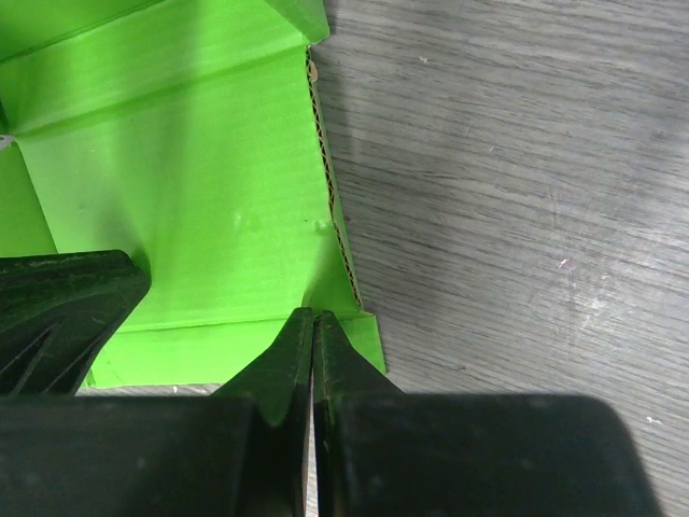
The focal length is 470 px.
How far into the scene is the spot at (402, 128), counting from the camera?
Answer: 0.130 m
For this photo, is the spot at (333, 67) or the spot at (57, 189) closer to the camera?
Answer: The spot at (333, 67)
Of the spot at (215, 222) and the spot at (687, 72), which sits deeper in the scene?
Answer: The spot at (215, 222)
What's the range from the camera to the spot at (542, 37)?
Answer: 0.116 m
